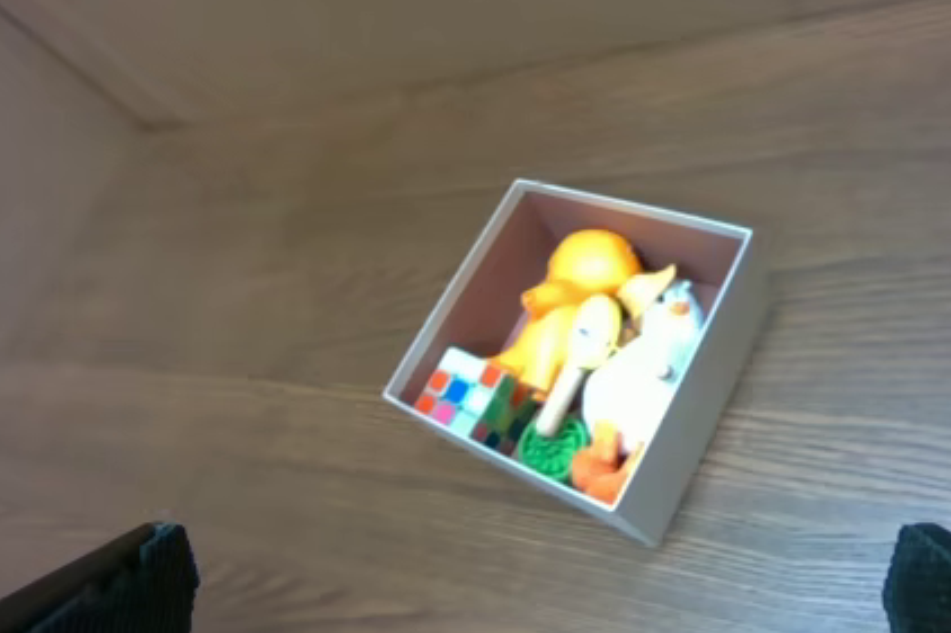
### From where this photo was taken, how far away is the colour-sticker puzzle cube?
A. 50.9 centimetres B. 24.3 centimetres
A.

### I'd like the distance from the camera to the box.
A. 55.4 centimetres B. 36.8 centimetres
A.

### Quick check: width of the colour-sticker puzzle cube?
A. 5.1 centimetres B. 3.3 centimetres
A.

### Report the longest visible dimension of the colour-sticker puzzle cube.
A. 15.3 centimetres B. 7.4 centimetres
B.

